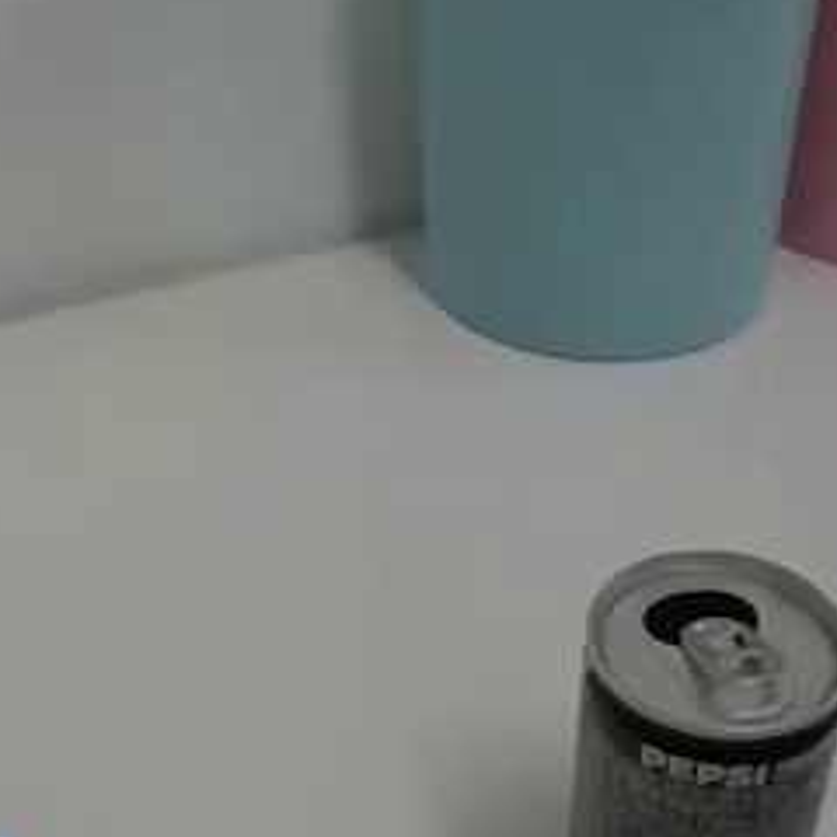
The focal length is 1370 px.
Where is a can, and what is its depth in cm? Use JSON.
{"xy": [709, 800], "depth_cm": 25.7}
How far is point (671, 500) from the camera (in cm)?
47.7
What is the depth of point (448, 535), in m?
0.457
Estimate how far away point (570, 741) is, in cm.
38.2
